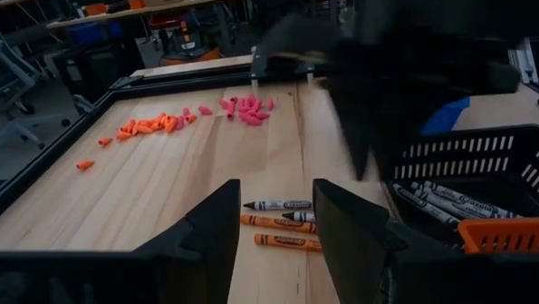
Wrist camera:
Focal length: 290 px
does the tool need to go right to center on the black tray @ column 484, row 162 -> yes
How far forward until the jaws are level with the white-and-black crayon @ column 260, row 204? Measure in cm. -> 17.6 cm ahead.
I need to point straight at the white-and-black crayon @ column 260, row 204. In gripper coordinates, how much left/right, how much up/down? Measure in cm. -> It's 0.6 cm to the left and 11.3 cm down.
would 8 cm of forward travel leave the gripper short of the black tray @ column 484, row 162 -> yes
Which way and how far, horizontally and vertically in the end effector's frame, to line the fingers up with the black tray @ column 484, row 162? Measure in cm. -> The alignment correction needed for the black tray @ column 484, row 162 in the tool frame is 21.6 cm to the right and 6.1 cm down.
